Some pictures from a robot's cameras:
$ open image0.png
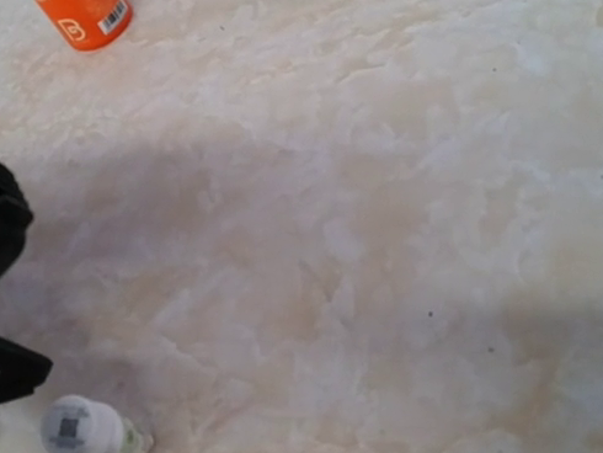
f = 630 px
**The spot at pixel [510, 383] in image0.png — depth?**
about 23.7 centimetres

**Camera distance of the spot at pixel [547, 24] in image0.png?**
about 31.9 centimetres

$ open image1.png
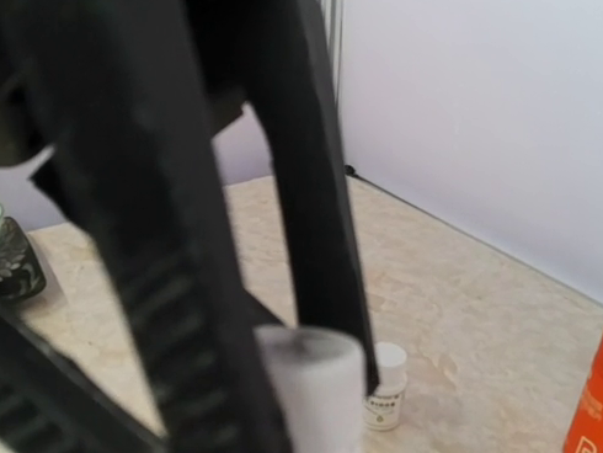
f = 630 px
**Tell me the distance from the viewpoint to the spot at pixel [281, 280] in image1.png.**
about 64.1 centimetres

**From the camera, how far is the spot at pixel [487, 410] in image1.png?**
about 46.9 centimetres

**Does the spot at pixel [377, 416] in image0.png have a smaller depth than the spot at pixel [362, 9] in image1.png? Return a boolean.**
true

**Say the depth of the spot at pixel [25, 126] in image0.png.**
about 40.7 centimetres

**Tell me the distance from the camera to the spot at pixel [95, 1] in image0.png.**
about 39.6 centimetres

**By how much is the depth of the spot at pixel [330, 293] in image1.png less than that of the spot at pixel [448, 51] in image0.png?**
22.3 centimetres

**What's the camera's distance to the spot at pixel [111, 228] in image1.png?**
about 5.1 centimetres

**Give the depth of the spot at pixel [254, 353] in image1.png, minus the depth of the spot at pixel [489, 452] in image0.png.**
-16.7 centimetres

